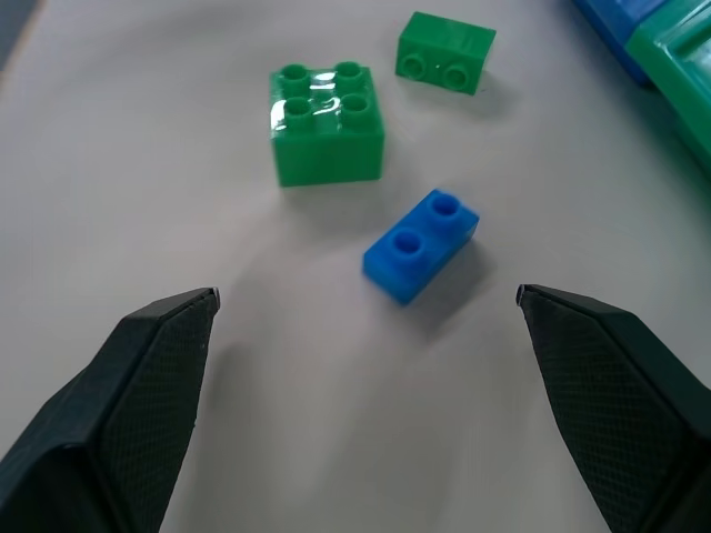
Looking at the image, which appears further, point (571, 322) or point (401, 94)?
point (401, 94)

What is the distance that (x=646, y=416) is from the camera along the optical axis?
2.42 inches

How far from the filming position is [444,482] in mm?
91

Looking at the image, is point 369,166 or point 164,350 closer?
point 164,350

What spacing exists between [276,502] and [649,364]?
0.234 feet

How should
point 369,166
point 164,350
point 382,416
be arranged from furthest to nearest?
point 369,166 → point 382,416 → point 164,350

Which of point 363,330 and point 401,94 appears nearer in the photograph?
point 363,330

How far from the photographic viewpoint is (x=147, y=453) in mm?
65

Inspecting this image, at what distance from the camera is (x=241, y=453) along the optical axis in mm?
92

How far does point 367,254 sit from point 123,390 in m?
0.06

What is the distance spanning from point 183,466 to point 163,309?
3.4 centimetres

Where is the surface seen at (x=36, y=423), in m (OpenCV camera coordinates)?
(-0.041, 0.021, 0.057)

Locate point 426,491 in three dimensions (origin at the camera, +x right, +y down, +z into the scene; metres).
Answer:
(0.016, 0.047, 0.091)

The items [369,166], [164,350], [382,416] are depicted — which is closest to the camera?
[164,350]

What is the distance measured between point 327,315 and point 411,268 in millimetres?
24

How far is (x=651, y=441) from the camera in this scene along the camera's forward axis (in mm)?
61

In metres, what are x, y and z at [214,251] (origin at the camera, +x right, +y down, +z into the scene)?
(-0.036, -0.003, 0.120)

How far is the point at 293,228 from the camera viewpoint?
126 mm

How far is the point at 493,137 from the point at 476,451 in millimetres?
102

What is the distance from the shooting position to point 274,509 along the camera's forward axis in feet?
0.28

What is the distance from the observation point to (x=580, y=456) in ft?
0.25

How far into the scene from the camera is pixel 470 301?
11.4cm
